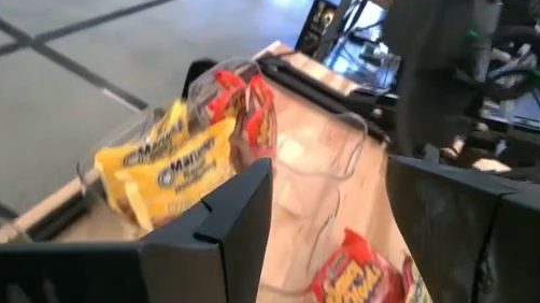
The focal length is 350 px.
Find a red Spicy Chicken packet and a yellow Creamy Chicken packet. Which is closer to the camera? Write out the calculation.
Red Spicy Chicken packet: pixel (356, 277), depth ≈ 42.3 cm
Yellow Creamy Chicken packet: pixel (168, 184), depth ≈ 36.7 cm
Depths: 36.7 < 42.3
Closer to the camera: yellow Creamy Chicken packet
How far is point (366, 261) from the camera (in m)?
0.447
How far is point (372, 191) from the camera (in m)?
0.622
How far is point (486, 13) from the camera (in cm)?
23.2
